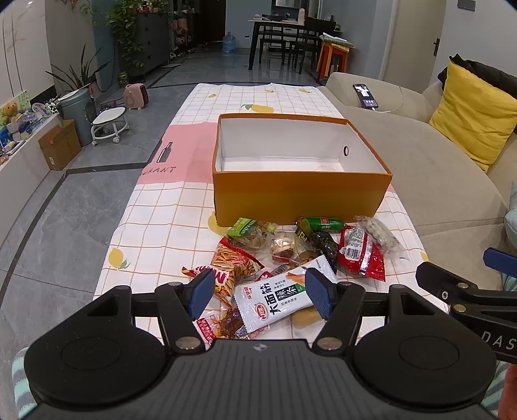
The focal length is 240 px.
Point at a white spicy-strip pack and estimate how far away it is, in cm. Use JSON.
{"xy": [275, 300], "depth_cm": 29.3}
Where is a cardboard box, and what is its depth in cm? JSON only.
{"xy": [59, 145], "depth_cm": 111.0}
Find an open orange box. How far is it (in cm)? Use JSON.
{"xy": [300, 193], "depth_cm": 36.7}
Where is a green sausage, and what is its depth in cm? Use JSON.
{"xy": [322, 223], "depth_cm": 39.6}
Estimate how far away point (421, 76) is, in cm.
202.7
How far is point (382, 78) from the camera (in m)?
2.103
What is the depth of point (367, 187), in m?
0.371
